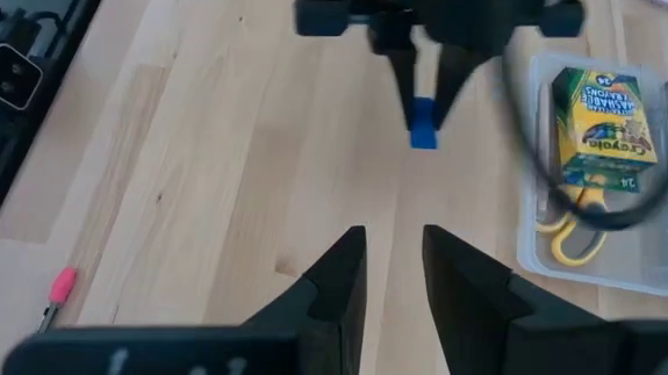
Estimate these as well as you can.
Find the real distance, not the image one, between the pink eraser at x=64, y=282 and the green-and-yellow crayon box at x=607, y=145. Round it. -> Around 0.47 metres.
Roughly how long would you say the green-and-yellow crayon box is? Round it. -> Around 0.12 metres.
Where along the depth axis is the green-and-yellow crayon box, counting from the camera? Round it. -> Around 0.33 metres.
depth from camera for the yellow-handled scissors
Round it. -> Around 0.34 metres.
